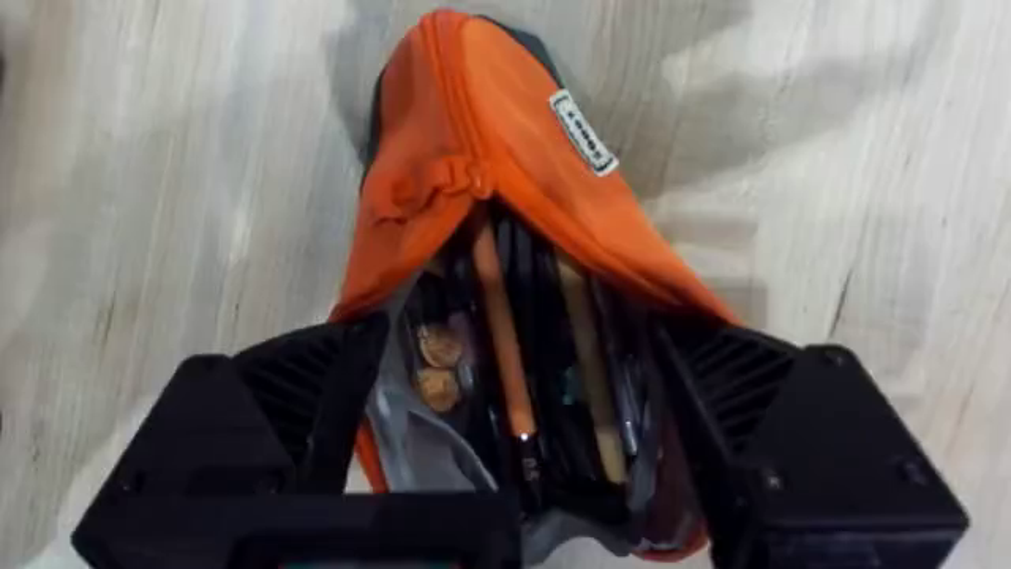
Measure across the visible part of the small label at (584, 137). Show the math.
True size ≈ 3.3 cm
Opposite edges: (554, 95), (609, 171)
Size in pixels = sqrt((609 - 554)^2 + (171 - 95)^2) = 94 px
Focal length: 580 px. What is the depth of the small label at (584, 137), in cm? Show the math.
Depth = focal length * true size / size in pixels = 580 * 3.3 / 94 = 20.4 cm
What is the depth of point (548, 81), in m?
0.21
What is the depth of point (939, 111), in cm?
25.4
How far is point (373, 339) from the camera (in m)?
0.19
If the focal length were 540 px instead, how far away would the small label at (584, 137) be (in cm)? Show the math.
Depth = focal length * true size / size in pixels = 540 * 3.3 / 94 = 19.0 cm
